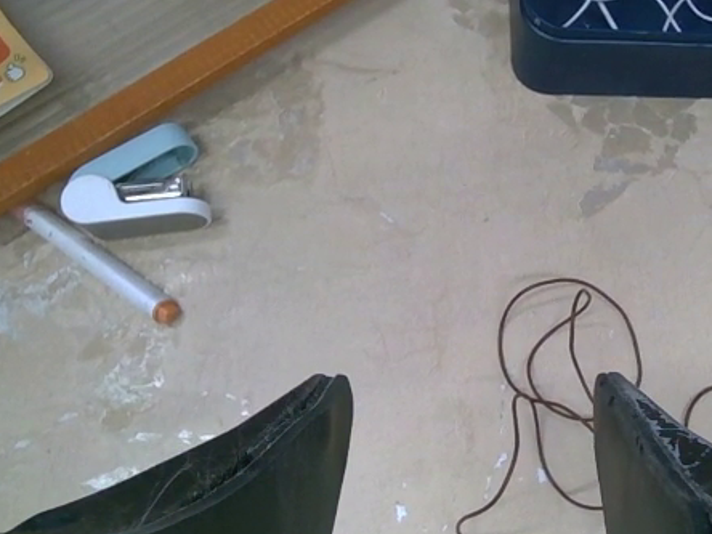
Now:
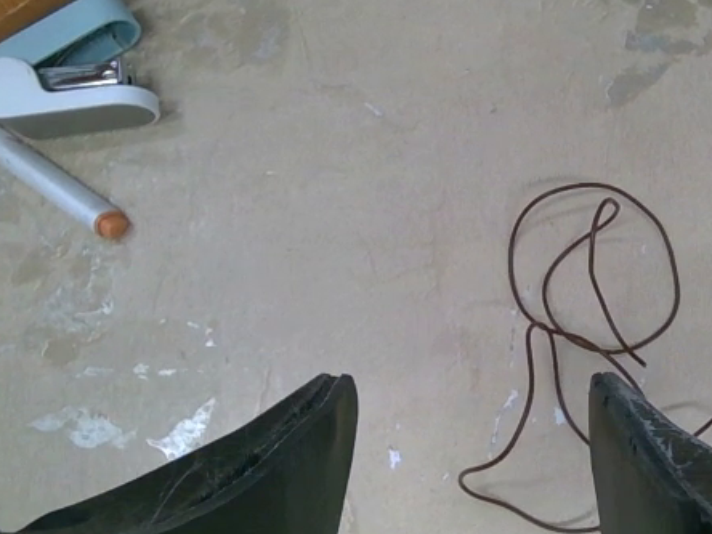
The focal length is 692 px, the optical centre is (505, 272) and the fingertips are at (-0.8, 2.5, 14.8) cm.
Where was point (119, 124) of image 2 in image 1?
[176, 228]
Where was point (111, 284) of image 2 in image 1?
[162, 361]
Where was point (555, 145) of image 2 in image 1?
[537, 247]
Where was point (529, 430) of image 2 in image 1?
[516, 487]
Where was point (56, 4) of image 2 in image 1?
[133, 132]
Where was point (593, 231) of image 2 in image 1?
[572, 317]
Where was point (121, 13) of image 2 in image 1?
[183, 139]
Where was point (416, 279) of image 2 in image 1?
[421, 358]
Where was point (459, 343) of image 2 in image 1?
[457, 413]
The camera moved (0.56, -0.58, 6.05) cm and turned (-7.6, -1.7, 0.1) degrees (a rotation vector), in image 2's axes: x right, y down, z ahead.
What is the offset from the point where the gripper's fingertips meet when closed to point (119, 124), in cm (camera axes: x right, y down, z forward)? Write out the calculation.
Match in image 1: (176, 228)
Lens distortion: small
Corrected for the turn = (176, 228) rotated by (7.6, 1.7, -0.1) degrees = (195, 136)
Shift in x = 195 - 119 = 76 px
Pixels from centre = 195 - 505 = -310 px
Depth = (focal length × move right - pixels from centre × move ahead) / shift = (692 × 0.56 - (-310) × 6.05) / 76 = (387.52 - (-1875.5)) / 76 = 2263.02 / 76 = 29.8 cm
Right of the camera ≈ -16.8 cm
Down from the camera ≈ -6.5 cm
Offset = (right, down, depth) - fingertips = (-16.8, -6.5, 29.8) - (-0.8, 2.5, 14.8) = (-16.0, -9.0, 15.0) cm
Would closing now pinch that exact spot? no
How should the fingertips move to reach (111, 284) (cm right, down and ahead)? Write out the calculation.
Match in image 1: (162, 361)
Lens distortion: small
Corrected for the turn = (162, 361) rotated by (7.6, 1.7, -0.1) degrees = (190, 269)
Shift in x = 190 - 111 = 79 px
Pixels from centre = 190 - 505 = -315 px
Depth = (focal length × move right - pixels from centre × move ahead) / shift = (692 × 0.56 - (-315) × 6.05) / 79 = (387.52 - (-1905.75)) / 79 = 2293.27 / 79 = 29.0 cm
Right of the camera ≈ -16.7 cm
Down from the camera ≈ 0.5 cm
Offset = (right, down, depth) - fingertips = (-16.7, 0.5, 29.0) - (-0.8, 2.5, 14.8) = (-15.9, -2.0, 14.2) cm
Would closing now pinch that exact spot? no
